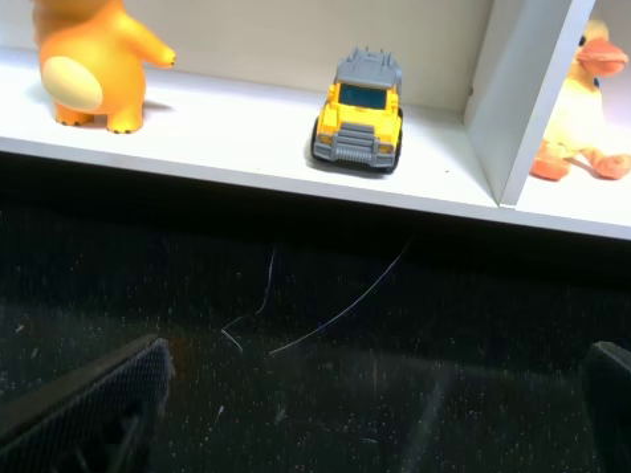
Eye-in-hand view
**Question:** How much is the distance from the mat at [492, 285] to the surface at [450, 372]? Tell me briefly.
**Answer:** Roughly 117 mm in a straight line.

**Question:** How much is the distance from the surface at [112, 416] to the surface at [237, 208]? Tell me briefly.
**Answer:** Roughly 363 mm in a straight line.

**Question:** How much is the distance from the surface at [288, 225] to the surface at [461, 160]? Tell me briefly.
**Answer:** Roughly 172 mm in a straight line.

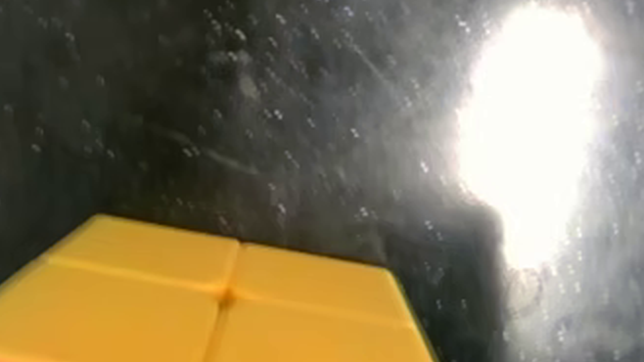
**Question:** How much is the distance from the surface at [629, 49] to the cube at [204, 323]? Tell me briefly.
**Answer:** Roughly 79 mm in a straight line.

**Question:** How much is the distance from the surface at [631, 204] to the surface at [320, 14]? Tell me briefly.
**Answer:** Roughly 59 mm in a straight line.

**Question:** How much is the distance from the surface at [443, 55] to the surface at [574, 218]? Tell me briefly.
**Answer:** Roughly 35 mm in a straight line.

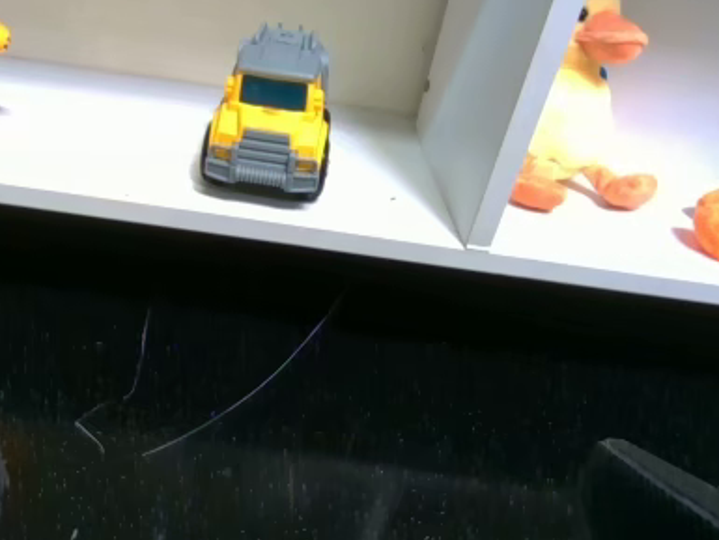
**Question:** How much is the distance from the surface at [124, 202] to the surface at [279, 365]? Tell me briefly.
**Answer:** Roughly 131 mm in a straight line.

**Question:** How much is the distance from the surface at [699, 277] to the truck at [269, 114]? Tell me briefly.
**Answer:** Roughly 237 mm in a straight line.

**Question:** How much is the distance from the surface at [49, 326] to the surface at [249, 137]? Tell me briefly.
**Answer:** Roughly 162 mm in a straight line.

